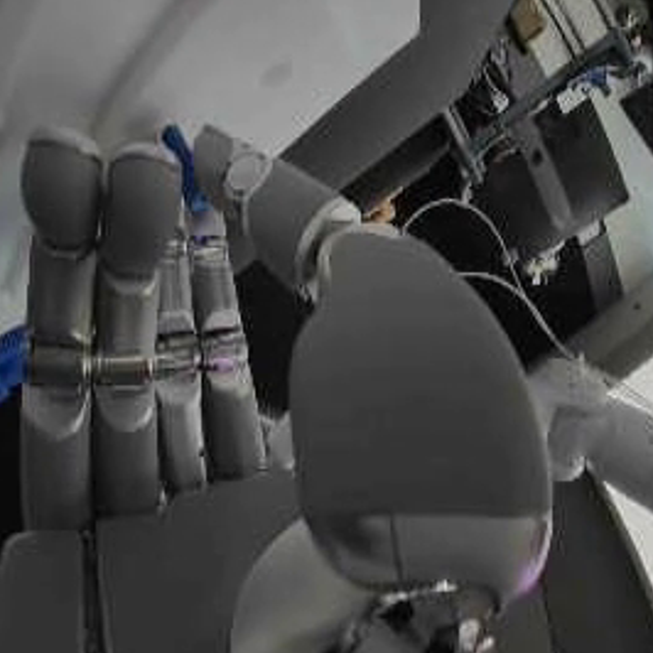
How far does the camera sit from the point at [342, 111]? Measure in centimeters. 24.5 centimeters.
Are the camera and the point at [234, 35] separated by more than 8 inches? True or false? False.
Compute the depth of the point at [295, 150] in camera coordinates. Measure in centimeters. 25.7 centimeters.
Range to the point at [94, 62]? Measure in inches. 2.4 inches.
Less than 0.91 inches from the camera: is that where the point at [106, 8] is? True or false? False.
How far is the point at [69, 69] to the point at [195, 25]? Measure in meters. 0.038 meters.
